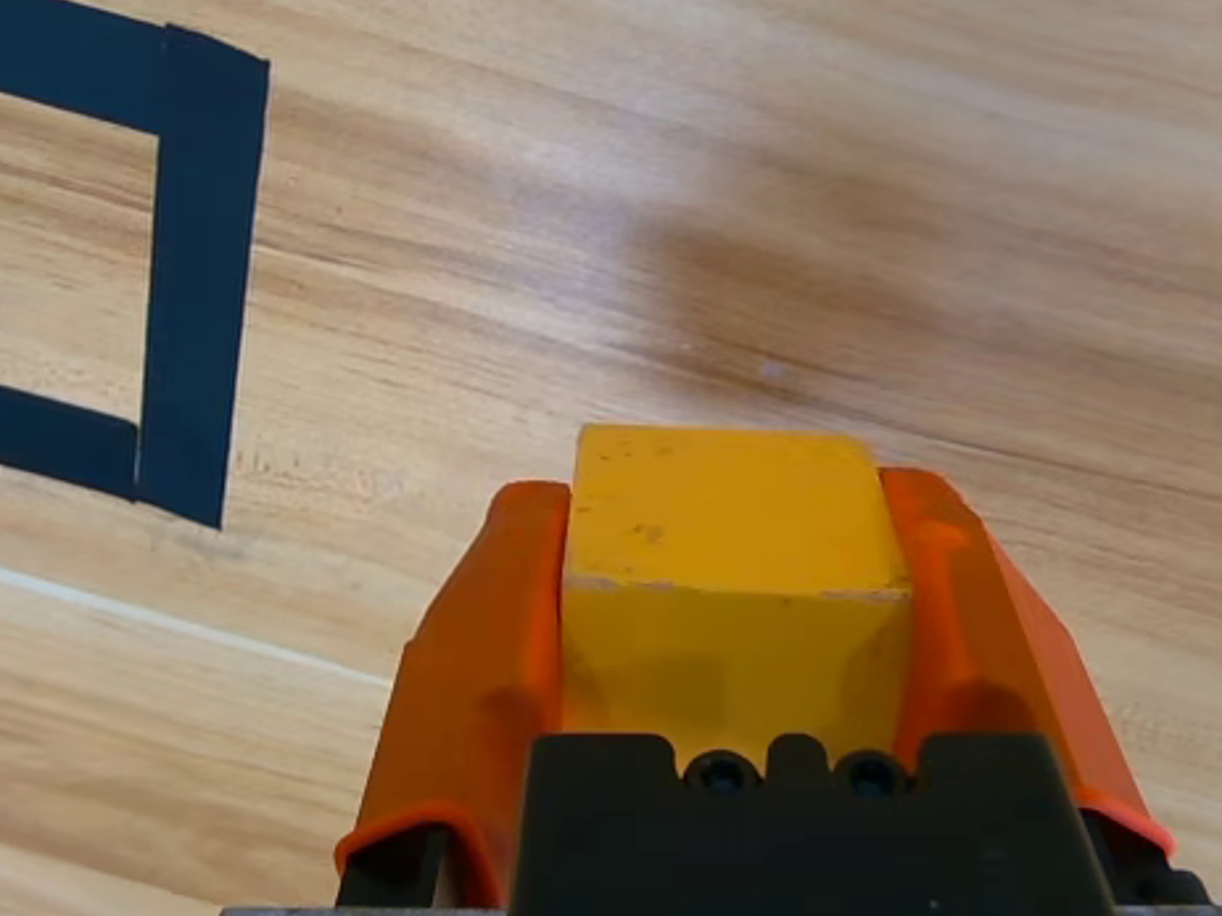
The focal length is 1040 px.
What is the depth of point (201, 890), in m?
0.278
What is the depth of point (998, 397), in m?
0.200
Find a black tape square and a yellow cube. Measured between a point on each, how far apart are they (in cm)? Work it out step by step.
Black tape square: at (164, 80), depth ≈ 19.0 cm
Yellow cube: at (735, 582), depth ≈ 11.9 cm
Difference in the image plane ≈ 13.2 cm
Depth difference = 19.0 − 11.9 = 7.1 cm
Distance = √(difference in the image plane² + depth difference²) = √(13.2² + 7.1²) = 15.0 cm
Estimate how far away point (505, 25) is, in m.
0.181
